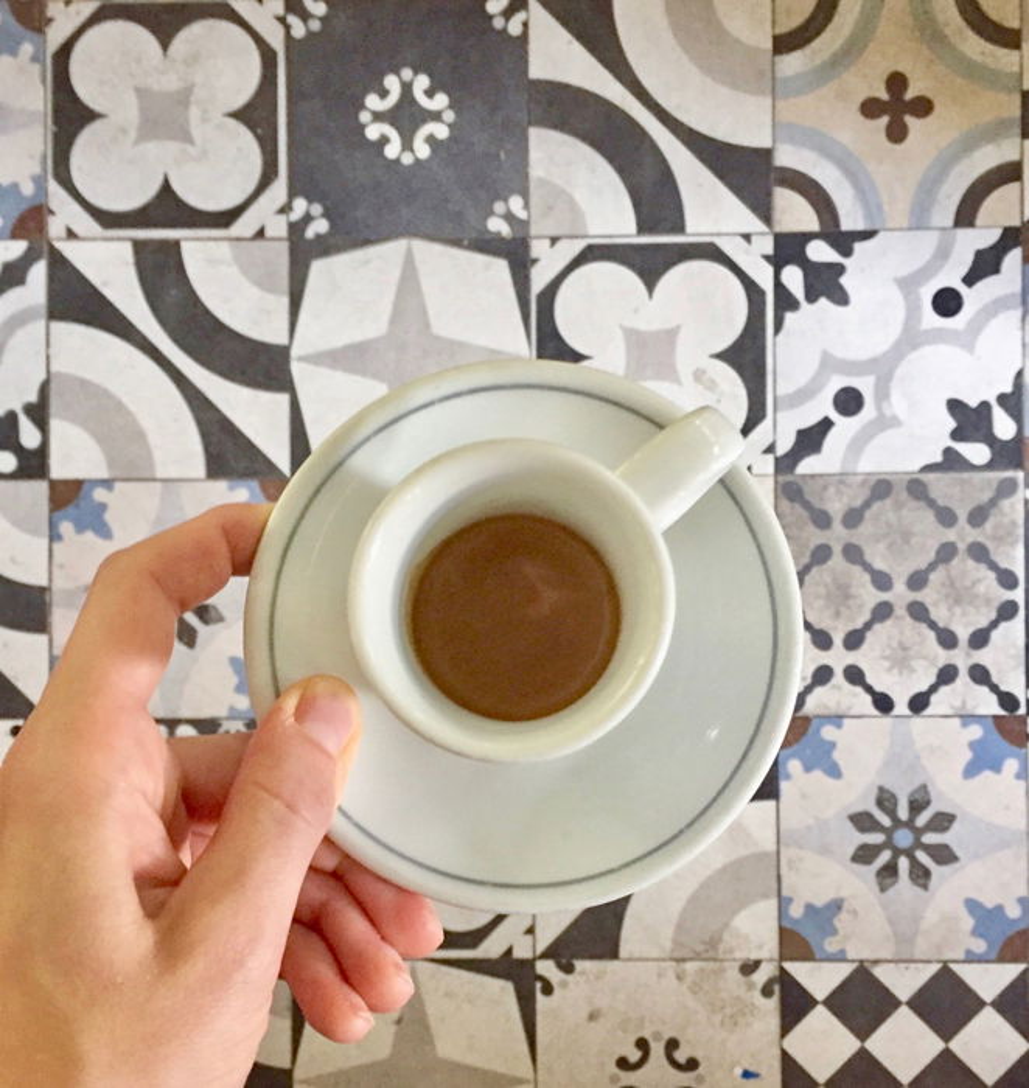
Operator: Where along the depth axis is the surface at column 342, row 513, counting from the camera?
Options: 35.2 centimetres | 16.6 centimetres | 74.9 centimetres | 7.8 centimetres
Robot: 35.2 centimetres
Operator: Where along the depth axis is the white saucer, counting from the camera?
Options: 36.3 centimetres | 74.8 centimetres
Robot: 36.3 centimetres
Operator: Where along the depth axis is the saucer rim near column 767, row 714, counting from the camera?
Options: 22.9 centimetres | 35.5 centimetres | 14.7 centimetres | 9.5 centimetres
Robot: 35.5 centimetres
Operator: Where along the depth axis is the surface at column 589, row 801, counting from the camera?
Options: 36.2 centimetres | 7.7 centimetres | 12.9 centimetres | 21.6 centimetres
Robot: 36.2 centimetres
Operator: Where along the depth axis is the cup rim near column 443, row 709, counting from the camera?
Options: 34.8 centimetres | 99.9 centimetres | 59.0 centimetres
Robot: 34.8 centimetres
